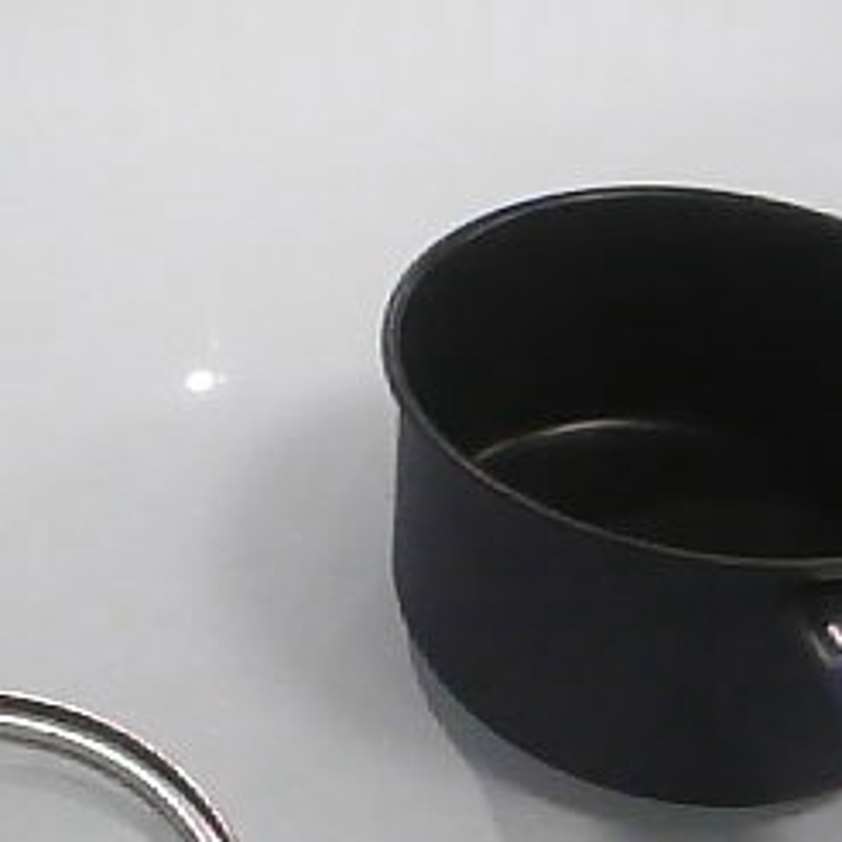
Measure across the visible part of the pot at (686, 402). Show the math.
True span ≈ 17.2 cm
Edges: (533, 751), (800, 211)
Span in pixels = √((800 - 533)² + (751 - 211)²) = 602 px
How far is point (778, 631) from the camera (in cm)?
37.3
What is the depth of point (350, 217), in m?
0.66
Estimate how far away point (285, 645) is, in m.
0.46
